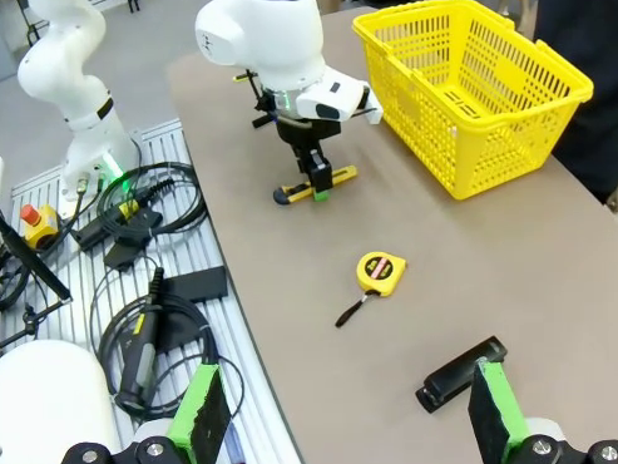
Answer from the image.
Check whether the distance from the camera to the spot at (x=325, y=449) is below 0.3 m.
No.
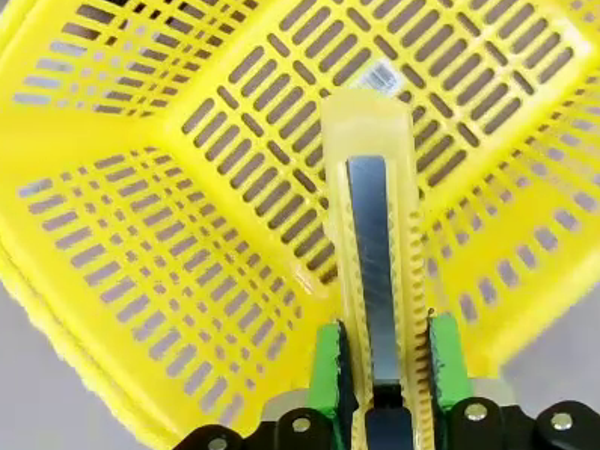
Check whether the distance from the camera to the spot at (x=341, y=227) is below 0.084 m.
No.
